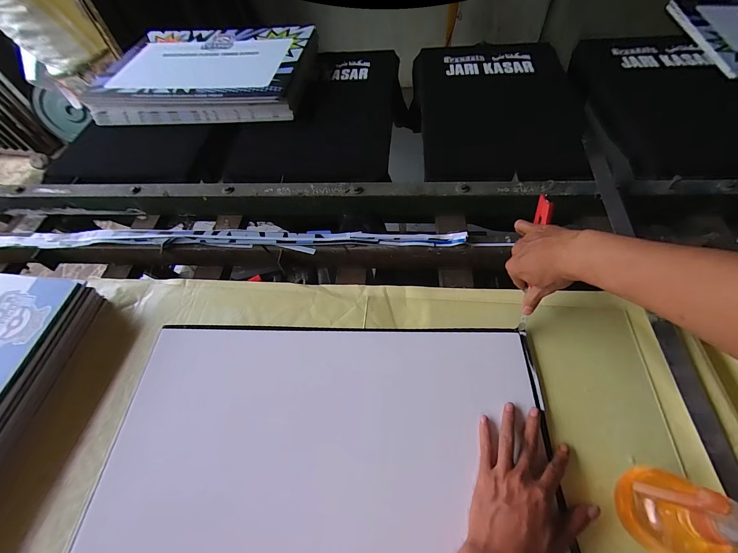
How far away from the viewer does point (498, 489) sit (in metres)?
0.366

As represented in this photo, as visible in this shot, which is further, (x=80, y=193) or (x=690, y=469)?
(x=80, y=193)

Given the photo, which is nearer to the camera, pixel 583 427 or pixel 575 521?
pixel 575 521

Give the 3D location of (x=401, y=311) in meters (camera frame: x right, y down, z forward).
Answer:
(0.055, 0.059, 0.539)

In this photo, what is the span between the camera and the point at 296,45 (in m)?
0.934

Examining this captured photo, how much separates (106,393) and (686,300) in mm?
716

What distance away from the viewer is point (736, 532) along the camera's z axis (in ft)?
0.890

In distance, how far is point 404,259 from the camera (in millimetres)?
572

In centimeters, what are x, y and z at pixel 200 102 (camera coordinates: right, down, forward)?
(-45.3, -47.0, 85.8)

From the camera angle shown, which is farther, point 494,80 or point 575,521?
point 494,80

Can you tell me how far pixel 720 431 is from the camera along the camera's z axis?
1.324ft

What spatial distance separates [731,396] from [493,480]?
362mm

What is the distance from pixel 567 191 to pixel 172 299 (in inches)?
29.71

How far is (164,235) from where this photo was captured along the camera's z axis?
1.971ft

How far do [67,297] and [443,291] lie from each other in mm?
609

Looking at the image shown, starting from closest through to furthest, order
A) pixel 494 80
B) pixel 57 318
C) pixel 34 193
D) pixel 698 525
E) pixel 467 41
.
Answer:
1. pixel 698 525
2. pixel 57 318
3. pixel 34 193
4. pixel 494 80
5. pixel 467 41

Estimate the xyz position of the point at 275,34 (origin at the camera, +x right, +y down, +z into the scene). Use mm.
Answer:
(-292, -760, 996)

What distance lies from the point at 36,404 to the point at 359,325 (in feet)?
1.587

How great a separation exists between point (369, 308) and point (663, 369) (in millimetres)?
433

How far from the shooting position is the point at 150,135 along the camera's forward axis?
3.007 ft

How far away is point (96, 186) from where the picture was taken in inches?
27.65

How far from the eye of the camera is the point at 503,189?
2.016ft

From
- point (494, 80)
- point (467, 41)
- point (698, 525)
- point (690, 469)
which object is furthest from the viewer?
point (467, 41)
